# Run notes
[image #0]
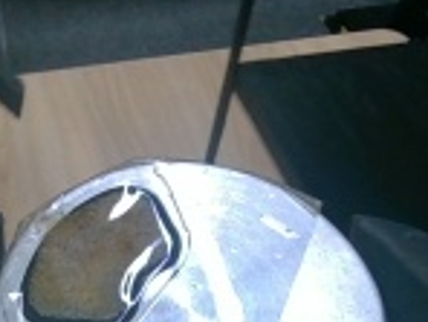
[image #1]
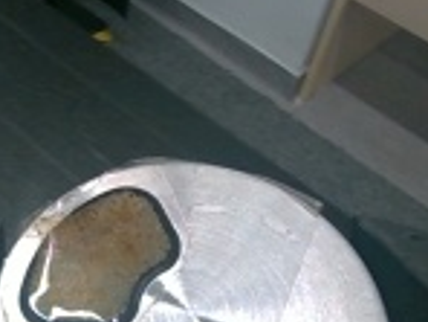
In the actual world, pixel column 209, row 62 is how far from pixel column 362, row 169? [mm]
590 millimeters
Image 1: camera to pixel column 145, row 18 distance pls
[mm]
2155 millimeters
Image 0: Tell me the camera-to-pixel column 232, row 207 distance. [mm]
95 millimeters
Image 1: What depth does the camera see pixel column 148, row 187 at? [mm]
99 millimeters
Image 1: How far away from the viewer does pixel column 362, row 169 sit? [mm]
1851 millimeters
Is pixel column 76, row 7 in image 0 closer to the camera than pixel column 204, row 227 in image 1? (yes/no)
No
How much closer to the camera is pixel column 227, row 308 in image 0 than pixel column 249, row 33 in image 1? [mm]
1907 millimeters
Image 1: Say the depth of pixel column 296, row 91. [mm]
1985 millimeters
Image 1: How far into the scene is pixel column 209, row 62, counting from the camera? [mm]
2068 millimeters
